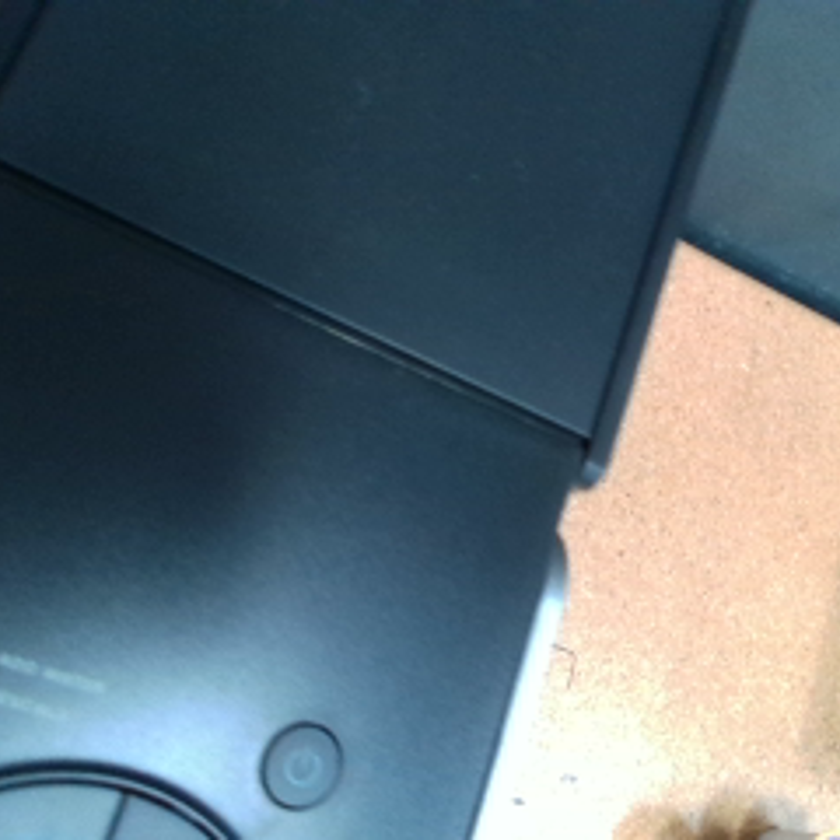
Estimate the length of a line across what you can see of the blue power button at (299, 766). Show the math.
Physical span ≈ 1.2 cm
Edges: (264, 766), (341, 766)
Span in pixels = 341 - 264 = 77 px
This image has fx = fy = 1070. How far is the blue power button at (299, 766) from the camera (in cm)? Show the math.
Distance from the camera = focal length × physical span / span in pixels = 1070 × 1.2 / 77 = 16.7 cm
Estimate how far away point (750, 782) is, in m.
0.567
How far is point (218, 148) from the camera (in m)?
0.166
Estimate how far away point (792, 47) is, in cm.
46.1
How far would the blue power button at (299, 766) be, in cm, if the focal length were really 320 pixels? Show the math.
Distance from the camera = focal length × physical span / span in pixels = 320 × 1.2 / 77 = 5.0 cm
